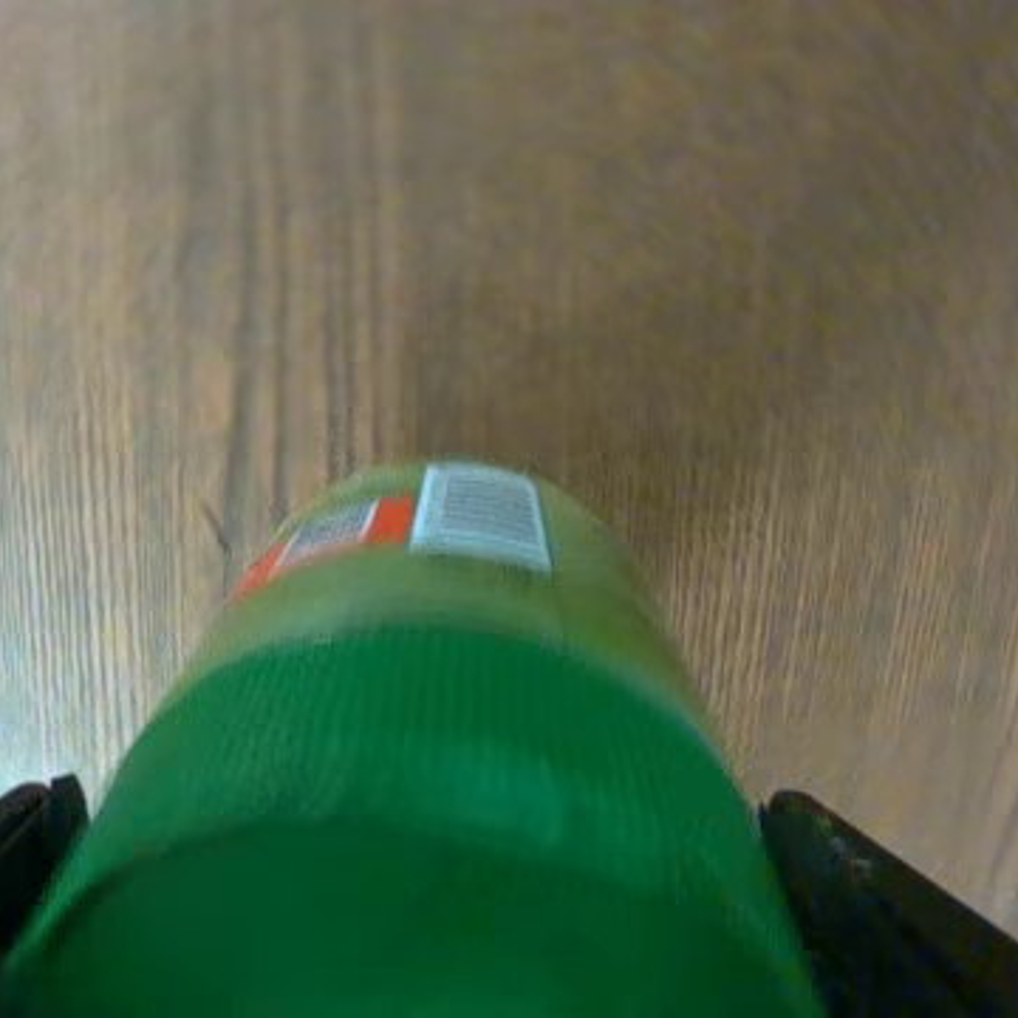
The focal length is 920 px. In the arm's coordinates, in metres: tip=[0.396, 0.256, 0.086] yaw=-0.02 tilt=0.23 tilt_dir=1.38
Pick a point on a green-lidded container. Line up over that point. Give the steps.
Green-lidded container: pixel (425, 824)
Going straight down, the gripper lands at: (380, 586)
Offset right in the image ≈ 0.002 m
Offset up in the image ≈ 0.016 m (measured in the arm's xy plane; from this camera angle, the point appears below the landing spot)
Image right, in the arm's axes = (cos(yaw), sin(yaw)) = (cos(-0.02), sin(-0.02)) = (1.000, -0.020)
Image up, in the arm's axes = (-sin(yaw), cos(yaw)) = (0.020, 1.000)
Move = offset right × image right + offset up × image up = 0.002 × (1.000, -0.020) + 0.016 × (0.020, 1.000) = (0.002, 0.016) m
Target = tip + move = (0.396, 0.256) + (0.002, 0.016) = (0.398, 0.272) m
Length of the move = √(0.002² + 0.016²) = 0.016 m
Already lined up (within 0.02 m)? 0.016 < 0.02, so yes
